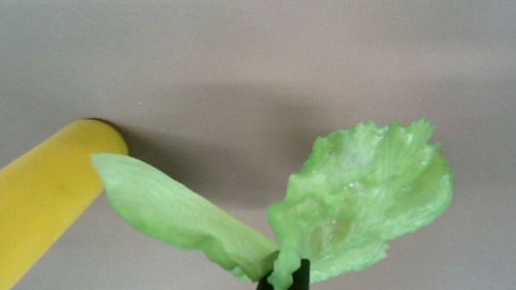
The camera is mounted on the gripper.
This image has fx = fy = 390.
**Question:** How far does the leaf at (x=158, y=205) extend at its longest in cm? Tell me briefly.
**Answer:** 7.9 cm.

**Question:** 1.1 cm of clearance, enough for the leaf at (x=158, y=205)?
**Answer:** No.

